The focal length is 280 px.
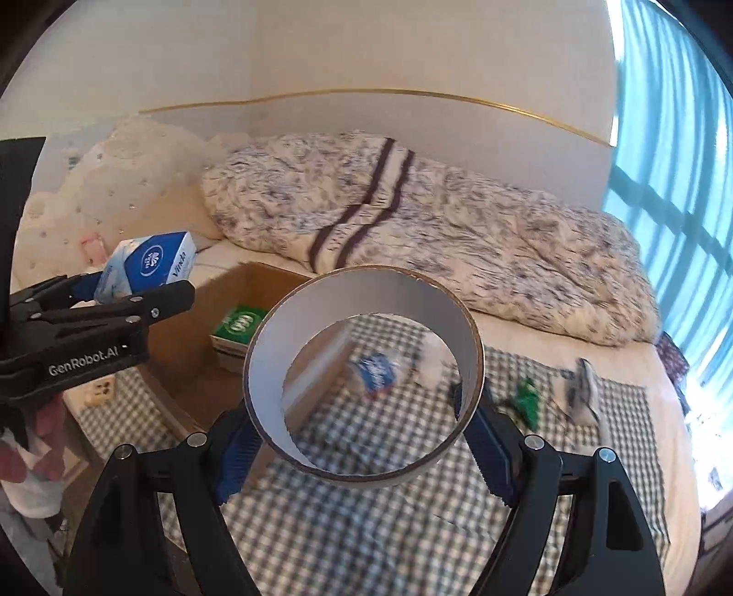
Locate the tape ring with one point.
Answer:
(362,367)

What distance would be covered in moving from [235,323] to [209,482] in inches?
16.19

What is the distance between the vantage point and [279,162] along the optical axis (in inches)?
34.88

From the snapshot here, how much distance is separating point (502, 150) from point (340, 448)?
1310 mm

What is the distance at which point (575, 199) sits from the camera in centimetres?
99.6

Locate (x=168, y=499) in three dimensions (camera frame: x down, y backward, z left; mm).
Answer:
(252, -237, 260)

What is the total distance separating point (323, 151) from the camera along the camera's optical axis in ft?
3.03

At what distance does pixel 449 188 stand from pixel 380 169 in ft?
0.86

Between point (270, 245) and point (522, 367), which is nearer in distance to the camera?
point (522, 367)

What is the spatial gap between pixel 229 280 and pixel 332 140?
78.3 cm

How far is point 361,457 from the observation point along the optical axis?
0.34 meters

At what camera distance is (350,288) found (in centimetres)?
11.3

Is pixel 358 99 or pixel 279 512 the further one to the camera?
pixel 358 99

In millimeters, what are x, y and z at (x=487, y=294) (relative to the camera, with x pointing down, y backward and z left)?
(-30, -599, -273)

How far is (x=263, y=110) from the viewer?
4.358ft

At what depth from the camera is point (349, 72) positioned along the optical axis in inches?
42.36

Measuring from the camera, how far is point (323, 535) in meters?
0.24

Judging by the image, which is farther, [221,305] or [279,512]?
[221,305]
